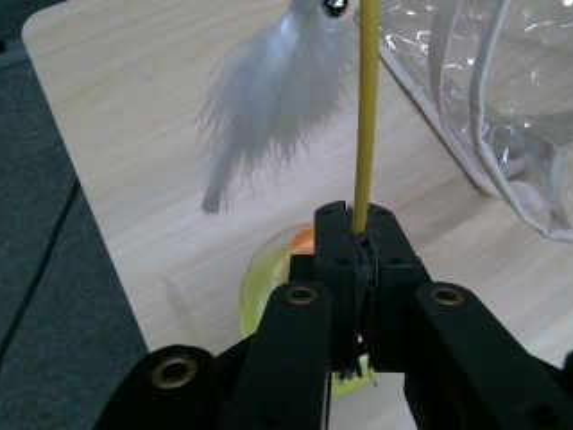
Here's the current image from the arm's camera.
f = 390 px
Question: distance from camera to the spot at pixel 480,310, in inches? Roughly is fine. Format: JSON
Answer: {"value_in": 3}

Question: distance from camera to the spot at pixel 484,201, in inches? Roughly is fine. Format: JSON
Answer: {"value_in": 12}

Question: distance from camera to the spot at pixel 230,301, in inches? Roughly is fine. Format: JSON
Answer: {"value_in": 12}

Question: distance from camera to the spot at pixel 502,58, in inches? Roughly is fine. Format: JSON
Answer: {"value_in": 14}

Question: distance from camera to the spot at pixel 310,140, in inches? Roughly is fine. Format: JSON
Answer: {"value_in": 13}

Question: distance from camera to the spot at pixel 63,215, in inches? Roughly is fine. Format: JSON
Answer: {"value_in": 39}

